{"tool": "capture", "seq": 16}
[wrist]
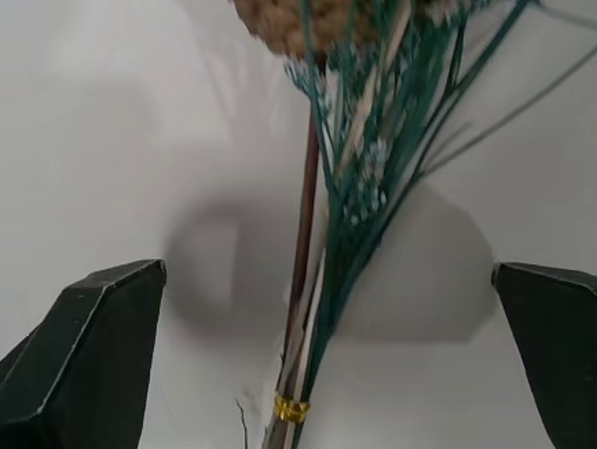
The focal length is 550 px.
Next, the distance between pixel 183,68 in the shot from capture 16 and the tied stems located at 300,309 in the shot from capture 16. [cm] 5.6
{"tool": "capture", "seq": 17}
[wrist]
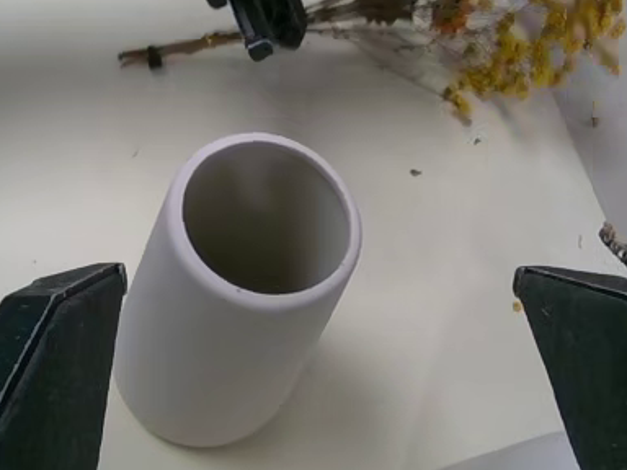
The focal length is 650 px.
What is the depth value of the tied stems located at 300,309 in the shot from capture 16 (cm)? 10.9
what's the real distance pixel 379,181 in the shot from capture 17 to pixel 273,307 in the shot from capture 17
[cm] 22.7
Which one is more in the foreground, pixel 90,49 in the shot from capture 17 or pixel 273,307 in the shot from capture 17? pixel 273,307 in the shot from capture 17
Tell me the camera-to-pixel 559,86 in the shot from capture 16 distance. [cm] 11.2
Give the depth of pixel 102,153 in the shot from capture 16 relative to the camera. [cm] 11.4
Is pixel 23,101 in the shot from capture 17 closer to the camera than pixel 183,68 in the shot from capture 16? no
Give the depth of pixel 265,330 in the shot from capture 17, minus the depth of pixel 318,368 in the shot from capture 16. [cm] 7.4
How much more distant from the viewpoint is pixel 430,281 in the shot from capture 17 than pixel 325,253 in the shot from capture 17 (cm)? 16.3
